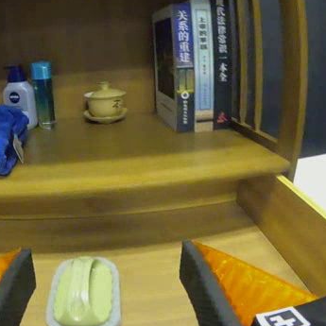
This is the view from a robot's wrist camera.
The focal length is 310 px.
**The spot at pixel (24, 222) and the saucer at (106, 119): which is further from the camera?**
saucer at (106, 119)

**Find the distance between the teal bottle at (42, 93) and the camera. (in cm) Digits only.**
54.5

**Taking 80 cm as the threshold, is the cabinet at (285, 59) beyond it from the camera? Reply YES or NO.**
NO

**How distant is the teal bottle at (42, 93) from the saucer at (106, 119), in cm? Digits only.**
13.7

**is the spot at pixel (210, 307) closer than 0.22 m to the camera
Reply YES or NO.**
YES

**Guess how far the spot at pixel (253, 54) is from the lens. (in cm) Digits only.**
43.8

